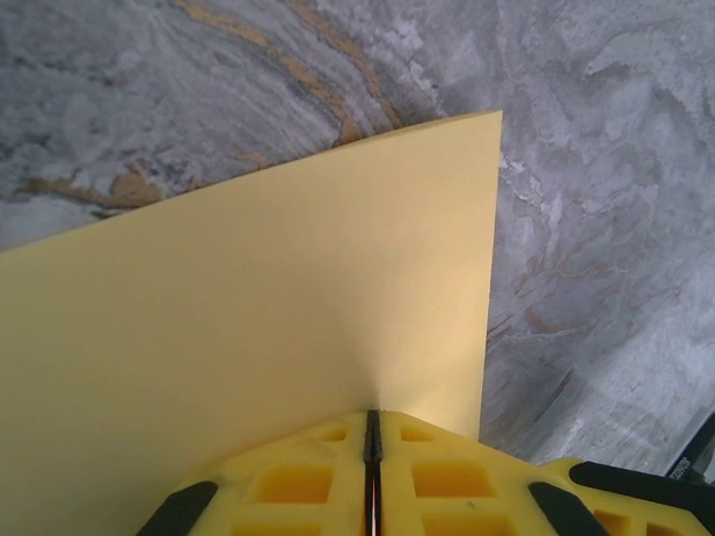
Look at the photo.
How far is the spot at pixel column 585, row 320 away from the spot at pixel column 683, row 295?
Options: 42.1 cm | 21.0 cm | 5.2 cm | 10.4 cm
10.4 cm
At what distance from the camera does the spot at pixel column 511, row 257 appear?
Options: 113.7 cm | 51.9 cm | 10.8 cm | 23.7 cm
10.8 cm
Out of the spot at pixel column 450, row 17 and the spot at pixel column 585, row 320, which one is the farther away?
Options: the spot at pixel column 585, row 320 | the spot at pixel column 450, row 17
the spot at pixel column 585, row 320
Estimate the camera's range to the spot at pixel column 683, row 295.
Options: 21.4 cm | 32.4 cm
21.4 cm
